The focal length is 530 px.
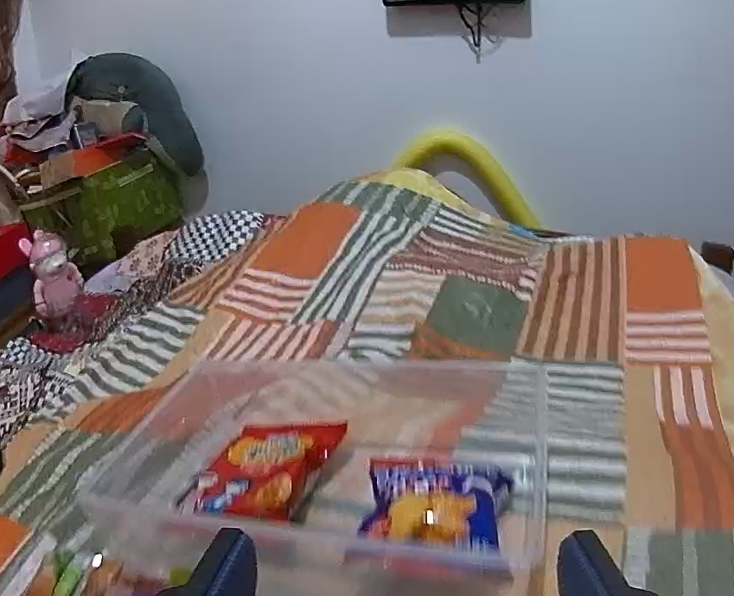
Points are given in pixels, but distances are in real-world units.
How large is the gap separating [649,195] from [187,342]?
1.362 m

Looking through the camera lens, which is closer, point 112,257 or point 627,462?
point 627,462

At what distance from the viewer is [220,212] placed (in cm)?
191.1

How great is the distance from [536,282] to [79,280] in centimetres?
99.1

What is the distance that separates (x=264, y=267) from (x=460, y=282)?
0.293 meters

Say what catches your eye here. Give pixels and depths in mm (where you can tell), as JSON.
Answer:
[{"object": "red noodle-snack packet", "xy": [269, 471], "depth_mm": 328}, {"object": "clear plastic bin", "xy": [384, 375]}, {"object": "pink toy", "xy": [51, 267], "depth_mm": 1032}, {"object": "blue biscuit packet", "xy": [433, 510], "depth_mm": 241}]

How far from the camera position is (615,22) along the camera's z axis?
4.042 feet

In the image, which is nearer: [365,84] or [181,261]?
[181,261]

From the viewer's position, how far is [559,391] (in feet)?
1.612

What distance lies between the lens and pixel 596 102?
1363 mm

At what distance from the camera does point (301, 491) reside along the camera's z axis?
316mm

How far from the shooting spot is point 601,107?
136.5cm

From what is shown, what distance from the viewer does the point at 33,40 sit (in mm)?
1767

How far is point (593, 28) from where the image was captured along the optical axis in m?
1.266

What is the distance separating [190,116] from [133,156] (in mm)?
251

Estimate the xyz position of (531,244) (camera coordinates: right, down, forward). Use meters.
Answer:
(0.254, -0.089, 0.813)

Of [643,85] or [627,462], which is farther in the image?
[643,85]

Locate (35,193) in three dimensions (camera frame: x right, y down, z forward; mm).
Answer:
(-1085, -402, 1512)
